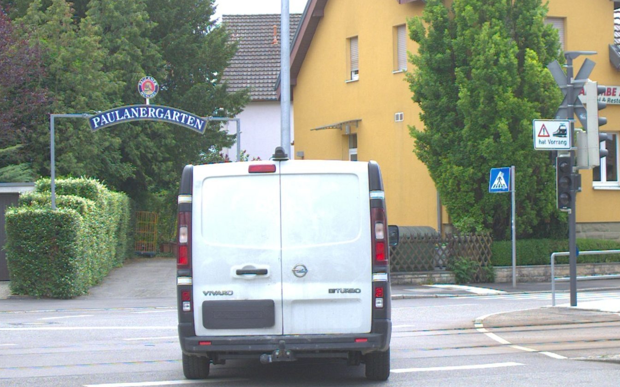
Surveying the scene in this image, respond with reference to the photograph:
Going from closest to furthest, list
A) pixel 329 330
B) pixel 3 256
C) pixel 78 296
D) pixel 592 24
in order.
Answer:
pixel 329 330 → pixel 78 296 → pixel 3 256 → pixel 592 24

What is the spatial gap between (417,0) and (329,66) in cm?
636

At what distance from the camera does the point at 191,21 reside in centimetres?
5366

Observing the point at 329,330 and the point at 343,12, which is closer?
the point at 329,330

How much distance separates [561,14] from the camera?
40166 mm

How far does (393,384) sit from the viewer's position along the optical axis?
13459mm

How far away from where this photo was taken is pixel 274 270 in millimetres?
13003

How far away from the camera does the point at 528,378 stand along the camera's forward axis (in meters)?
14.6

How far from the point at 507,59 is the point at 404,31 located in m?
6.03

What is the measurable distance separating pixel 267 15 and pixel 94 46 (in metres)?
33.6

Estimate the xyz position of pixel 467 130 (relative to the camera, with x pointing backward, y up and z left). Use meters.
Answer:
(-40.22, 1.59, -4.01)

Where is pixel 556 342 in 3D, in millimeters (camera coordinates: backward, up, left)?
(-19608, -1834, -3053)

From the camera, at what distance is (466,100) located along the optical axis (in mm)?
40903

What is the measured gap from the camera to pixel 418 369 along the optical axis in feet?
50.3

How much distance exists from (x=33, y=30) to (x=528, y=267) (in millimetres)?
15988

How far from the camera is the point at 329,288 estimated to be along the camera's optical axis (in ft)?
42.6

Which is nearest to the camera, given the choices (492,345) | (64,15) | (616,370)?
(616,370)

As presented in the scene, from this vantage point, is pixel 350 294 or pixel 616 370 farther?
pixel 616 370

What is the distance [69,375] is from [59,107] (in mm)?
32257

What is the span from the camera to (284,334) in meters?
13.0

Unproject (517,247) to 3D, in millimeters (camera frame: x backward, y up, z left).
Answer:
(-40427, -1368, -5306)

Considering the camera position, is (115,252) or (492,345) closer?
(492,345)

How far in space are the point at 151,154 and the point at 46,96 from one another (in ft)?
21.4
